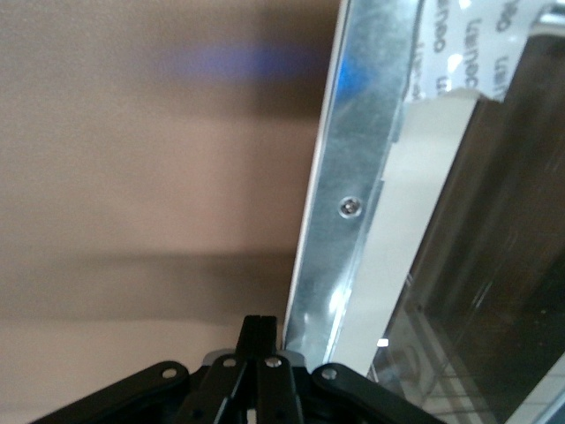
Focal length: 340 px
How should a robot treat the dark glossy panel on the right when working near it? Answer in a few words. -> Gently, to avoid scratching it
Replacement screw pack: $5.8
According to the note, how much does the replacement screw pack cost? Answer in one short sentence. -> The replacement screw pack costs $5.8.
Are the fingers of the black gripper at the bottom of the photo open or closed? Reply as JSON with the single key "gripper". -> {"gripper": "closed"}
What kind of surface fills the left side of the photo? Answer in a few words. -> A plain beige surface
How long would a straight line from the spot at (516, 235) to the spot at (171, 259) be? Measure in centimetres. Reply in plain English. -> The distance separating the spot at (516, 235) and the spot at (171, 259) is roughly 16.7 centimetres.
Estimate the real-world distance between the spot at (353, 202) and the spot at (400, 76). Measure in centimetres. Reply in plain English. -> The spot at (353, 202) and the spot at (400, 76) sit about 3.6 centimetres from each other.
